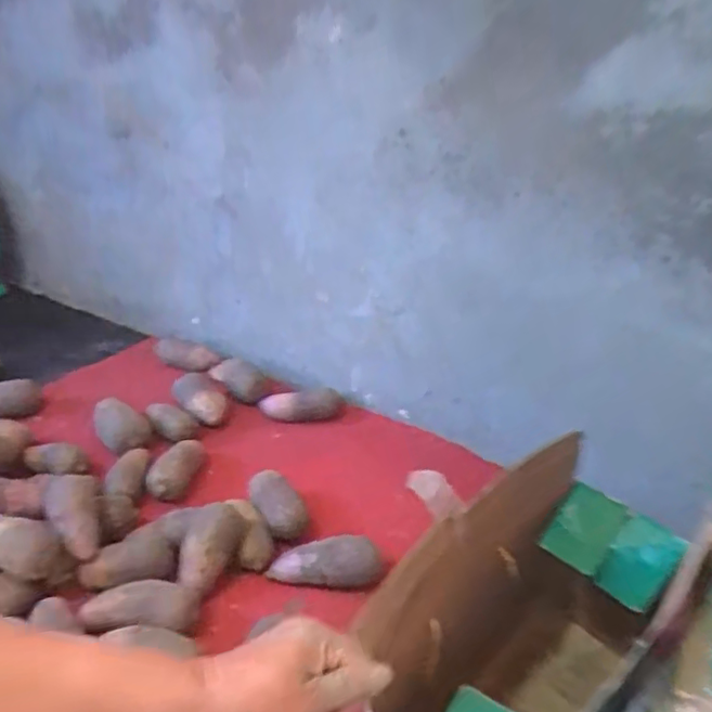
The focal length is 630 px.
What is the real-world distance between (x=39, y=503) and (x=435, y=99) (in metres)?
0.883

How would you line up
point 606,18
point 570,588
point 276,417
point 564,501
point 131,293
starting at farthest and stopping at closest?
point 131,293
point 276,417
point 606,18
point 570,588
point 564,501

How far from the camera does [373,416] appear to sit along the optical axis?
1.330 m

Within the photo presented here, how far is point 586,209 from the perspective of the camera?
0.990m

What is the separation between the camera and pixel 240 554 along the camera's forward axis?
954 mm

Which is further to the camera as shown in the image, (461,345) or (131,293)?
(131,293)

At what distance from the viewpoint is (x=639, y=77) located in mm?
897

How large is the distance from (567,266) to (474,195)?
19.5 cm

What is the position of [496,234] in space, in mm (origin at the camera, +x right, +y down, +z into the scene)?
(242, -209, 1084)

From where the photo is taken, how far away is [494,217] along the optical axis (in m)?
1.070

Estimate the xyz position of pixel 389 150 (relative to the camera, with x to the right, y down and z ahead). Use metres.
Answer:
(0.058, -0.355, 1.088)

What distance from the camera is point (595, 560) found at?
68.2cm

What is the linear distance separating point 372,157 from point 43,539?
835mm

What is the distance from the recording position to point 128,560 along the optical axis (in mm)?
925

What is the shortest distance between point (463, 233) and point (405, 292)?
0.590 feet

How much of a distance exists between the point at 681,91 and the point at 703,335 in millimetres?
356

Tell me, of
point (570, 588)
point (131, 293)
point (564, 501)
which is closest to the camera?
point (564, 501)

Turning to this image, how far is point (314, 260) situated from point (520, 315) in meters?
0.434

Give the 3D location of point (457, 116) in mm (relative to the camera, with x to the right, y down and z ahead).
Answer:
(168, -396, 1045)

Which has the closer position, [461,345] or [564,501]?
[564,501]

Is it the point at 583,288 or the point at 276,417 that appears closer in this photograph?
the point at 583,288

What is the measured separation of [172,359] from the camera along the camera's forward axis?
53.49 inches

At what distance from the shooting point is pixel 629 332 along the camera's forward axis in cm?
104.8
